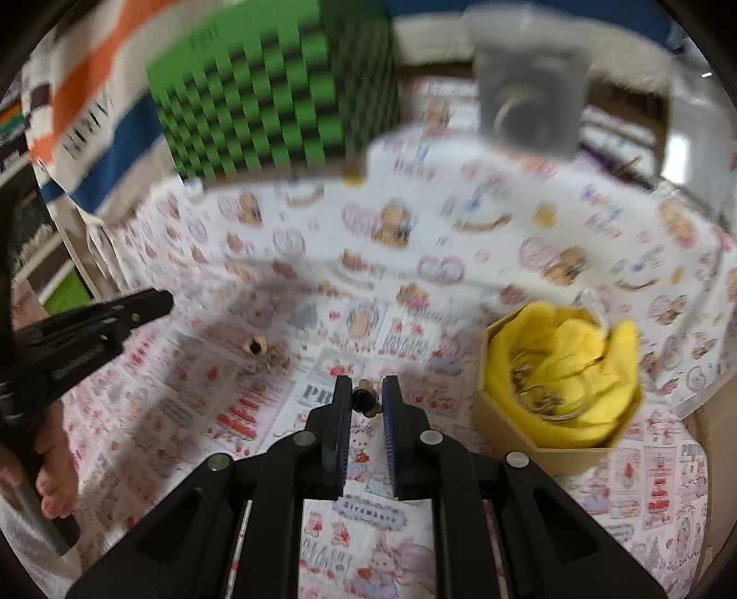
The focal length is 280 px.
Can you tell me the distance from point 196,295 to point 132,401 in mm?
156

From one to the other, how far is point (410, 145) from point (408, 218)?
0.051 m

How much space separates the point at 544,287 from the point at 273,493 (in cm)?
21.4

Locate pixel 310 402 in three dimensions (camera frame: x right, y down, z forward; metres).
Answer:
(-0.041, 0.067, 0.196)

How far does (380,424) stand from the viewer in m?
0.178

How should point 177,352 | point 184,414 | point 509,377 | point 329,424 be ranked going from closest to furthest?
point 329,424 → point 509,377 → point 184,414 → point 177,352

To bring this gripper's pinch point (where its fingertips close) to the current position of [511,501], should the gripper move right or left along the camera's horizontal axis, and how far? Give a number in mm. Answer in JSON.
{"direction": "right", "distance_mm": 34}

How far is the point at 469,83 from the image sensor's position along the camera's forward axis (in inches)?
7.34

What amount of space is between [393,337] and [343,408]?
0.138 meters

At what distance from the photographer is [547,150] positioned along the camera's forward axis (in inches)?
5.29

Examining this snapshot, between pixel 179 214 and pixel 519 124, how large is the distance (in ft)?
1.134

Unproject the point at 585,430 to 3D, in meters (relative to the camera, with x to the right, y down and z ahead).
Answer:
(0.127, 0.069, 0.116)

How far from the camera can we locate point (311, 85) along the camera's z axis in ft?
0.385

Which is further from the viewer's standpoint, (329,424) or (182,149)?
(182,149)

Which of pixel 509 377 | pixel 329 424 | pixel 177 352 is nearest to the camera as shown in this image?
pixel 329 424

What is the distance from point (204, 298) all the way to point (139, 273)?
0.288 m

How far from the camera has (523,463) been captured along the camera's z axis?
2.35 inches

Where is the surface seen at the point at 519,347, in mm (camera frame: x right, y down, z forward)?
(112, 26, 184)

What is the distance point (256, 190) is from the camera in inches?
8.30

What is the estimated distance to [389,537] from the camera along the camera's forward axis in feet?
0.401

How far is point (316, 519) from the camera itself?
0.437 ft

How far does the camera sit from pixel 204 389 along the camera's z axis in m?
0.208

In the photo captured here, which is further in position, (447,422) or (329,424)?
(447,422)

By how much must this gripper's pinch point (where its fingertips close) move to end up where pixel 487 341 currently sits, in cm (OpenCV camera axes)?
(7.9, -1.6, 4.6)

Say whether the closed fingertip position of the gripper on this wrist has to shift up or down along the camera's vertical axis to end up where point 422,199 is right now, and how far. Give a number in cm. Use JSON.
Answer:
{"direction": "up", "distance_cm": 11.1}

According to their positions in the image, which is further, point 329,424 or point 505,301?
point 505,301

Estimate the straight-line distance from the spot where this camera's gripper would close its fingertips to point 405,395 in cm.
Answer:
7.3
